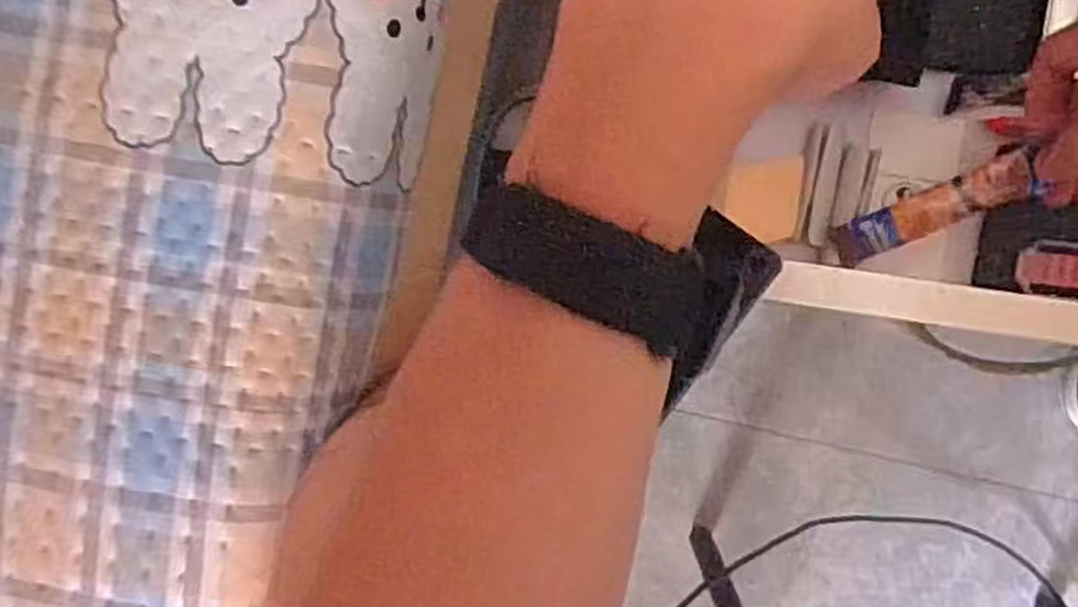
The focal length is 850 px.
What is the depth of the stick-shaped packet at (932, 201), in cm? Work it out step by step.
Edge pixels: (831, 250), (1033, 167)
Actual size ≈ 11.0 cm
Size in pixels = sqrt((1033 - 831)^2 + (250 - 167)^2) = 218 px
Distance from the camera = focal length * actual size / size in pixels = 850 * 11.0 / 218 = 42.9 cm
